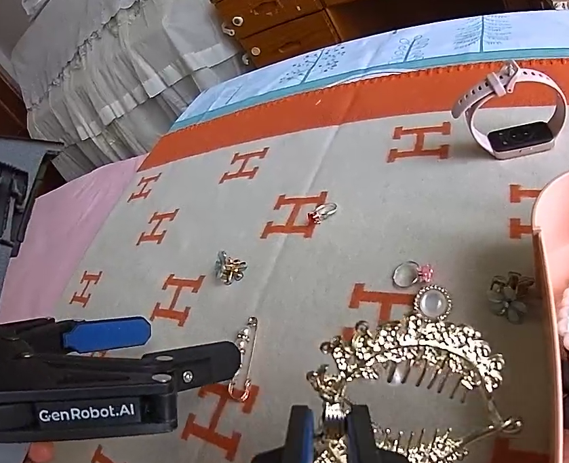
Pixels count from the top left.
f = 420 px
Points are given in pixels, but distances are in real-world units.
what is distance between the spot at pixel x=487, y=453 and the spot at pixel x=356, y=326
Reply in plain English.
Roughly 0.096 m.
How far is the spot at pixel x=533, y=61 from where the picture was taken? Reply in plain English.
That's 0.292 m.
Is it more than 0.6 m from the camera to the spot at pixel x=293, y=275? True or false?
False.
